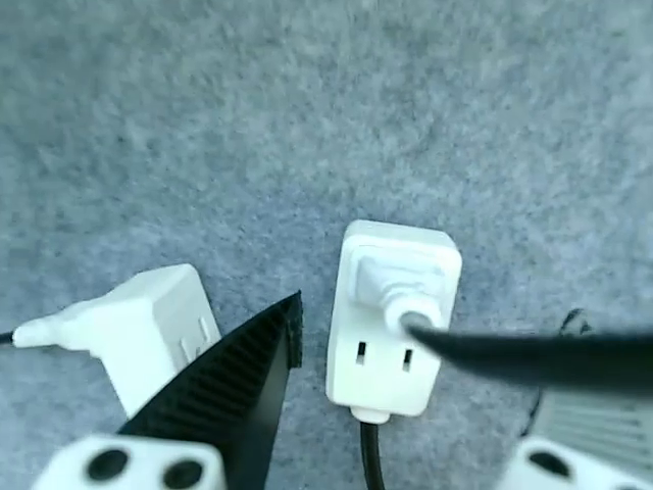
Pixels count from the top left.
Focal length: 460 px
Between the surface at x=449, y=15 and the surface at x=142, y=227, the one lying at greater depth is the surface at x=142, y=227.
The 3D distance between the surface at x=449, y=15 and the surface at x=538, y=232 comes to 5.9 cm.
The surface at x=306, y=263 has a depth from the camera of 13.4 cm.
